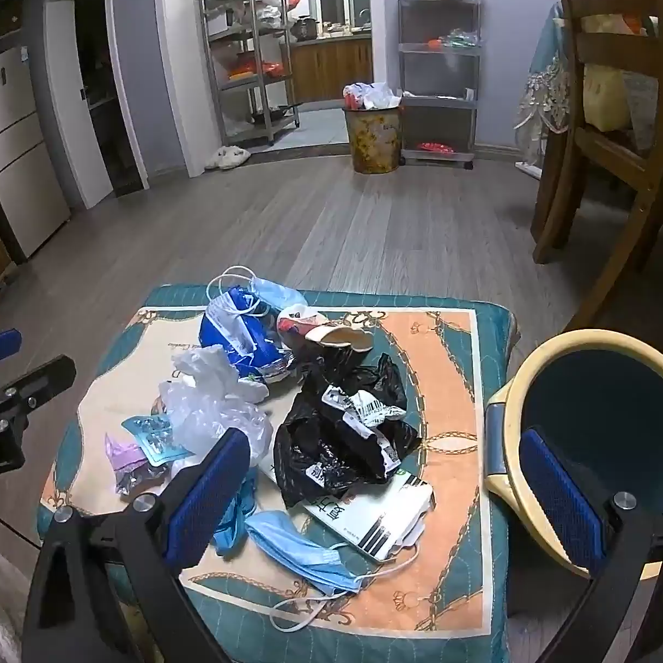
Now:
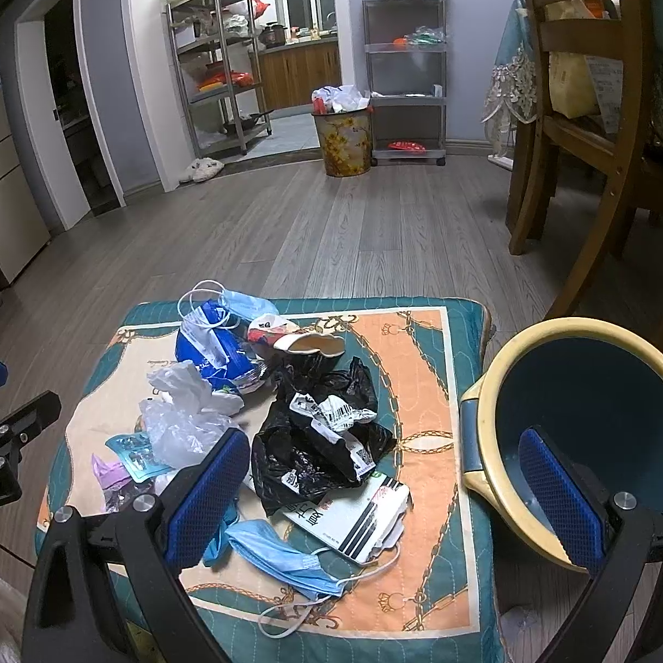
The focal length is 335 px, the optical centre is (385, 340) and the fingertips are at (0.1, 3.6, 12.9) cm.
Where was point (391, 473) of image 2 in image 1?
[415, 472]
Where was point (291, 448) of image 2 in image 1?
[318, 440]
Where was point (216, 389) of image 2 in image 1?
[242, 376]
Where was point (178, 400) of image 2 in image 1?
[202, 384]
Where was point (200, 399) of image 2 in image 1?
[225, 385]
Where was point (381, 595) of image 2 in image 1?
[396, 593]
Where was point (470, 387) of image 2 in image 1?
[498, 391]
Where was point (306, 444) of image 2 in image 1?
[334, 437]
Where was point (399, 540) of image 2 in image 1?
[419, 539]
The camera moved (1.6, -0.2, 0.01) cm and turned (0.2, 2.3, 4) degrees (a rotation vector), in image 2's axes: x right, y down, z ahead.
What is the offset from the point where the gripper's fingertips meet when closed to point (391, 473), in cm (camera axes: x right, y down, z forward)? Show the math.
Same point in image 1: (415, 472)
Lens distortion: small
With the camera's turn undone = (415, 472) rotated by (-0.2, -2.3, -4) degrees = (411, 471)
Parallax in x = 411 - 391 = 20 px
Pixels from centre = 411 - 385 = 26 px
Depth = (focal length · move right - pixels from centre · move ahead) / parallax = (335 · 1.6 - 26 · 0.01) / 20 = (536 - 0.26) / 20 = 535.74 / 20 = 26.8 cm
Right of the camera ≈ 0.6 cm
Down from the camera ≈ 11.3 cm
From the fingertips = (right, down, depth) - fingertips = (0.6, 11.3, 26.8) - (0.1, 3.6, 12.9) = (0.5, 7.7, 13.9) cm
If I closed now, would that point be between the fingertips? no
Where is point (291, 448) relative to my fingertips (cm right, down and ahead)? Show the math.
Same point in image 1: (318, 440)
Lens distortion: too large to triangulate
Estimated depth ≈ 22.7 cm
Right of the camera ≈ -6.8 cm
Down from the camera ≈ 7.8 cm
From the fingertips = (right, down, depth) - fingertips = (-6.8, 7.8, 22.7) - (0.1, 3.6, 12.9) = (-6.9, 4.2, 9.8) cm
If I closed now, would that point be between the fingertips? no
